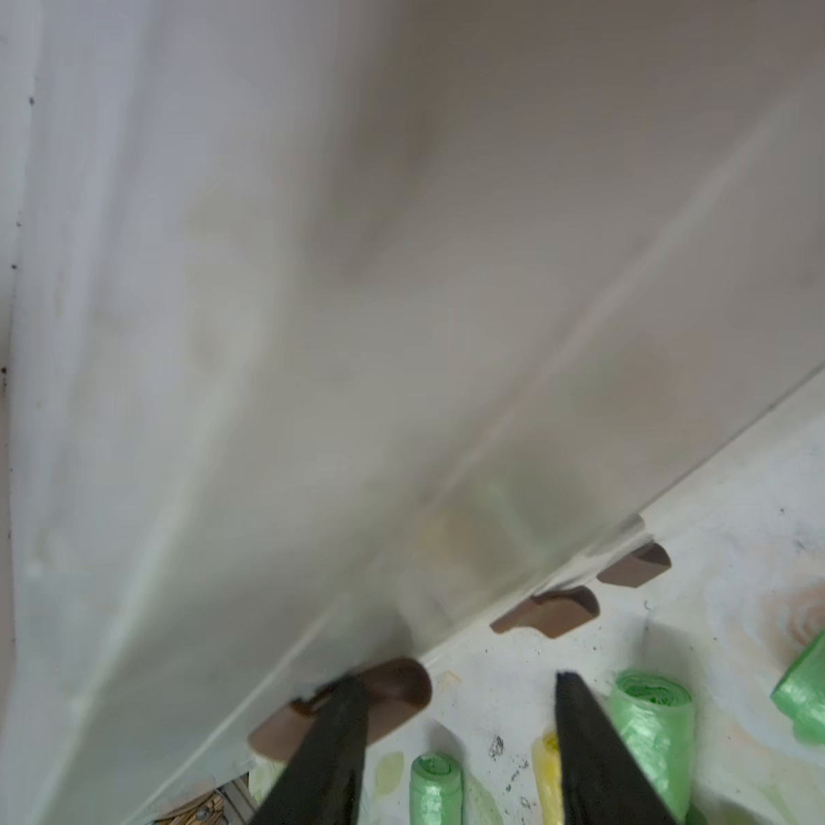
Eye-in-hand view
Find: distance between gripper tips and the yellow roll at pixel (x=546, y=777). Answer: Around 0.204 m.
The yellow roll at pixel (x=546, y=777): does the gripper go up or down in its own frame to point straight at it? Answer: Down.
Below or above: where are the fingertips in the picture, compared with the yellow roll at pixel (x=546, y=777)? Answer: Above.
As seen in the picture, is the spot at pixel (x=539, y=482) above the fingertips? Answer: Yes.
